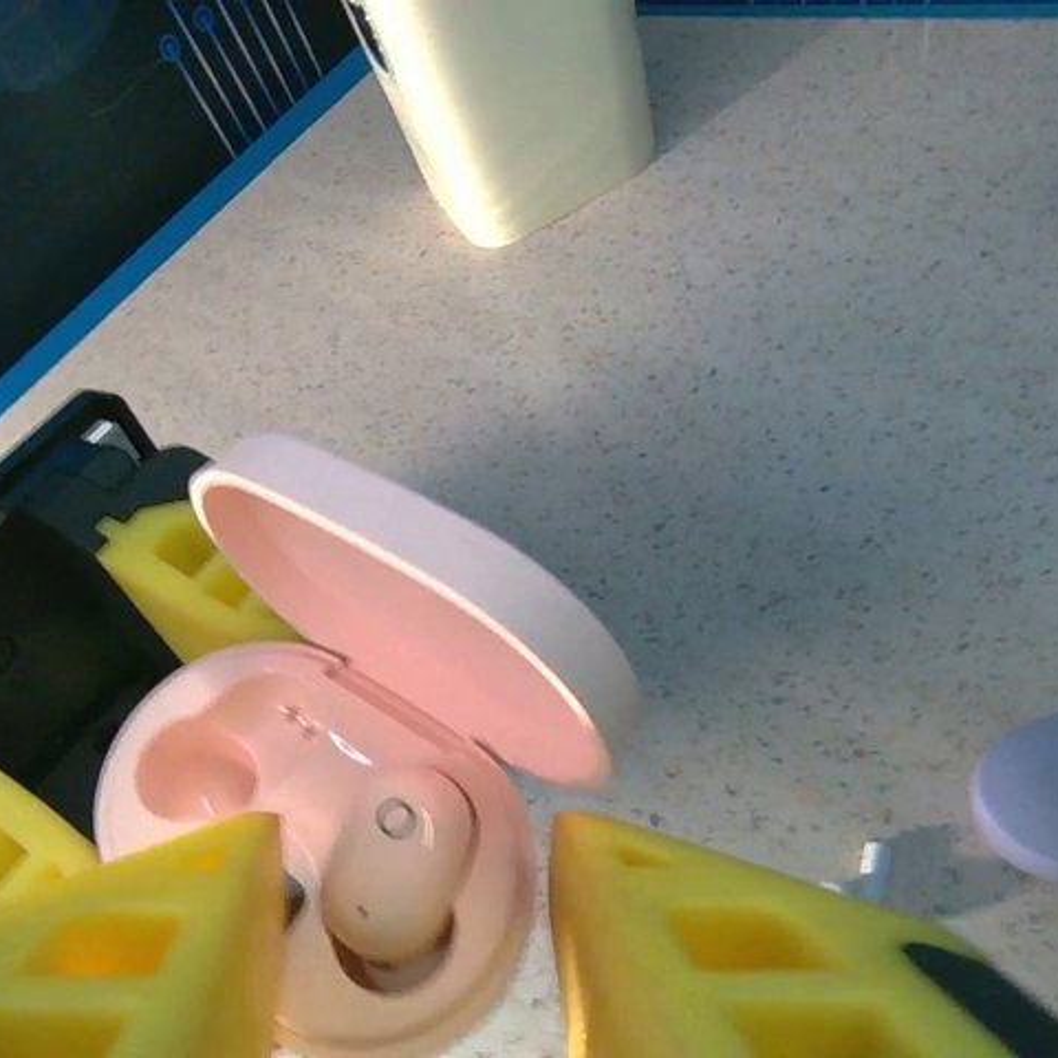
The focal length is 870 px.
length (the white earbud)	2 centimeters
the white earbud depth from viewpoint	9 centimeters
